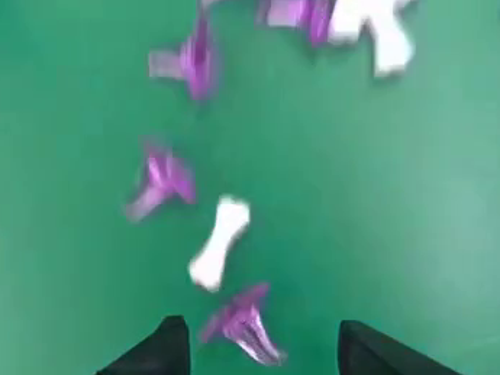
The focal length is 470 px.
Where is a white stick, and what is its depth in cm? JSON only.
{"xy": [219, 242], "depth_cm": 13.6}
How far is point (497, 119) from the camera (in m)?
0.13
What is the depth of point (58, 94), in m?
0.15
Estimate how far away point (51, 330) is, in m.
0.14
